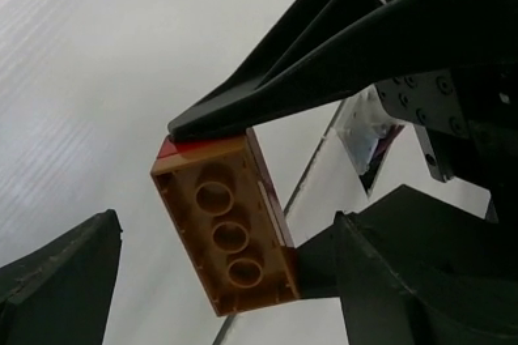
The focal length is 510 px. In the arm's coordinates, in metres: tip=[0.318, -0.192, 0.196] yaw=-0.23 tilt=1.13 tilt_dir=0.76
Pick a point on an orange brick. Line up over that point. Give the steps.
Orange brick: pixel (213, 186)
Spot straight below the gripper: (167, 218)
Gap right in the image ≈ 0.011 m
Gap up in the image ≈ 0.011 m
Image right, in the arm's axes = (cos(yaw), sin(yaw)) = (cos(-0.23), sin(-0.23)) = (0.974, -0.228)
Image up, in the arm's axes = (-sin(yaw), cos(yaw)) = (0.228, 0.974)
Move = gap right × image right + gap up × image up = 0.011 × (0.974, -0.228) + 0.011 × (0.228, 0.974) = (0.013, 0.008) m
New position = tip + move = (0.318, -0.192) + (0.013, 0.008) = (0.331, -0.184) m
Length of the move = √(0.013² + 0.008²) = 0.015 m
Lined up before the move (within 0.02 m)? 0.015 < 0.02, so yes
